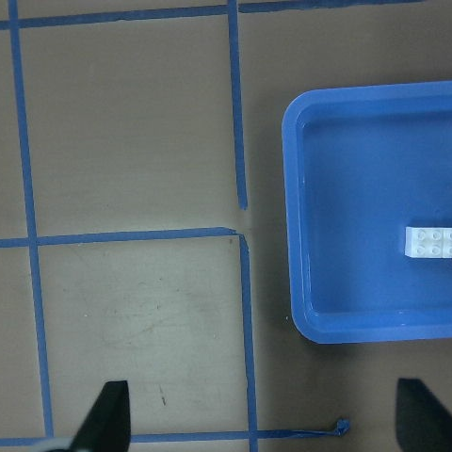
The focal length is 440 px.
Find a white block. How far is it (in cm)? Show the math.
Position in the image: (427, 242)
Edges: (439, 228), (439, 257)
Apparent span = 257 - 228 = 29 px
Real span ~ 3.1 cm
Depth = focal length * real span / apparent span = 440 * 3.1 / 29 = 47.0 cm
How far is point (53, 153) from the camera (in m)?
0.493
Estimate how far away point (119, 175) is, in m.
0.493
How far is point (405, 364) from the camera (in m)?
0.499
